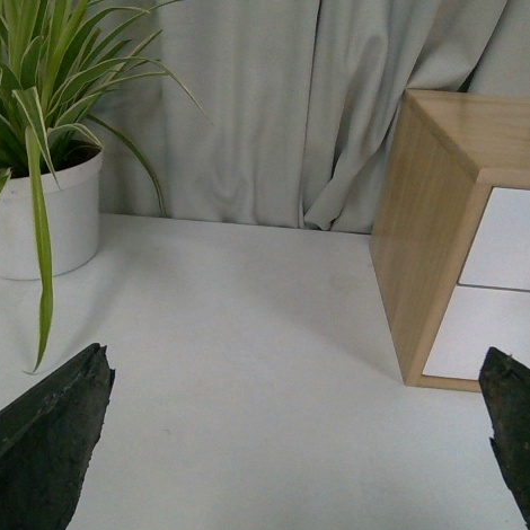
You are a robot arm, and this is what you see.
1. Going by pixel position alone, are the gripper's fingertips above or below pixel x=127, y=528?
above
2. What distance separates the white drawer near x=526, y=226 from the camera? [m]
0.310 metres
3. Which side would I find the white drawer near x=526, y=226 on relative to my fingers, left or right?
right
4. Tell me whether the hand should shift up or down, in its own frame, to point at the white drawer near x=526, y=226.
down
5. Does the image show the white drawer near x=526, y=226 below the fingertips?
no
